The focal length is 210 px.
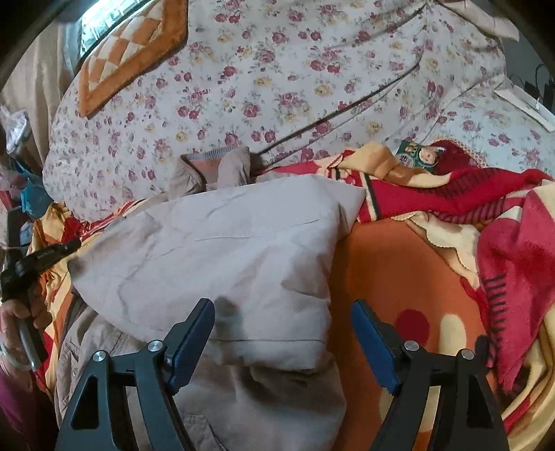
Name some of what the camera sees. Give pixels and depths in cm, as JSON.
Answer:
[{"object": "orange-and-red blanket", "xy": [398, 270], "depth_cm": 15.9}, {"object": "floral quilt", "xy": [277, 86], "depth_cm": 27.8}, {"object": "beige jacket", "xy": [221, 249], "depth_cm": 17.0}]

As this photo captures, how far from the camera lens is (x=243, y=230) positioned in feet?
0.593

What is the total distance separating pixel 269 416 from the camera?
9.6cm

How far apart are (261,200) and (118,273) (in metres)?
0.181

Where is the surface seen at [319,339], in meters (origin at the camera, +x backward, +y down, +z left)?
(-0.102, 0.049, -0.021)

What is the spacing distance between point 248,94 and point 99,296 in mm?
365

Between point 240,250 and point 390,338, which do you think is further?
point 240,250

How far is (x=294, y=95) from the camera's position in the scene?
278mm

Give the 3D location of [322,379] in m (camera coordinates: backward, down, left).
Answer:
(-0.108, 0.079, -0.026)

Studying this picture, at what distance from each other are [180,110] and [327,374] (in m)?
0.449

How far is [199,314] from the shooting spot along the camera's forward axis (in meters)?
0.095

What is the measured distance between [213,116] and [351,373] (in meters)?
0.399

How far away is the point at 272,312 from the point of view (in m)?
0.115

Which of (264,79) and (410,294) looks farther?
(264,79)

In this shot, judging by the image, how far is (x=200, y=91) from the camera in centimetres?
30.2

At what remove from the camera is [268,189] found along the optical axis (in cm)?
21.3

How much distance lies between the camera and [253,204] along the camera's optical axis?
0.659 ft

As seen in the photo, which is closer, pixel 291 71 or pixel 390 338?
pixel 390 338
